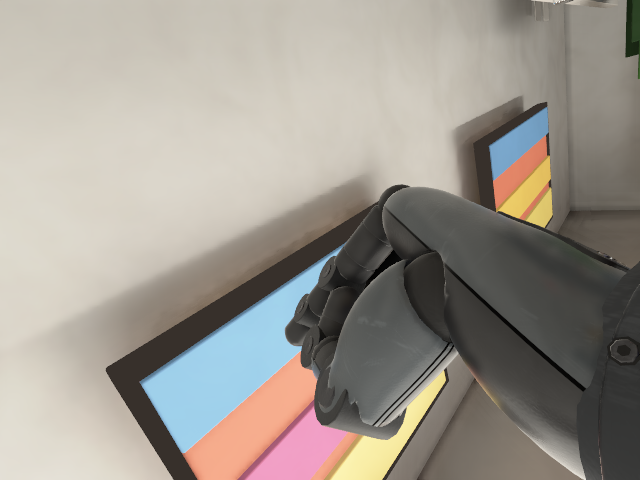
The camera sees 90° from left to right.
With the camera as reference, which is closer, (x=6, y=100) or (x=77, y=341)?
(x=6, y=100)

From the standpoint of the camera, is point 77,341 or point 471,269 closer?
point 471,269

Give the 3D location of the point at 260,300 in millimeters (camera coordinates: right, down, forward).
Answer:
(-125, 127, 676)

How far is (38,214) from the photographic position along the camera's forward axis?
545 millimetres

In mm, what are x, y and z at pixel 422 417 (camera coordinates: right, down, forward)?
(373, 646, 1174)

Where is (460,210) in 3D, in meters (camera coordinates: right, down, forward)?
(0.040, -0.008, 0.092)

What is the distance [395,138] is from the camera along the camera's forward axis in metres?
1.239

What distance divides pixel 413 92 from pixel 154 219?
1113 millimetres

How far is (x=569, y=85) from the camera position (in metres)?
3.102

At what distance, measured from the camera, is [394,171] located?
1.245 metres

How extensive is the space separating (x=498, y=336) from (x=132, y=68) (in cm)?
77.9

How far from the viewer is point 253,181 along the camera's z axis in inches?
32.47

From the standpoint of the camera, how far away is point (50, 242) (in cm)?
55.8

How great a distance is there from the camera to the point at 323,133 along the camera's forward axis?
98.2 cm

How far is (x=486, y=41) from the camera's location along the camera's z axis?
70.04 inches

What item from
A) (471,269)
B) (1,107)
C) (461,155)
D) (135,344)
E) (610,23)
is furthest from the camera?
(610,23)

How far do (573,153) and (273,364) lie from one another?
391.9 cm

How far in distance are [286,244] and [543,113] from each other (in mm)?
2062

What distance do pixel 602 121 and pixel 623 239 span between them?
3.790 ft

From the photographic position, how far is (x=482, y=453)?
1508 millimetres

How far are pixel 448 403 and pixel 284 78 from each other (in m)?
1.698

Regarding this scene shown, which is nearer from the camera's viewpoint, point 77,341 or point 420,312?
point 420,312

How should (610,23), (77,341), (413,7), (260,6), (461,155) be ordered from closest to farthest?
(77,341) → (260,6) → (413,7) → (461,155) → (610,23)
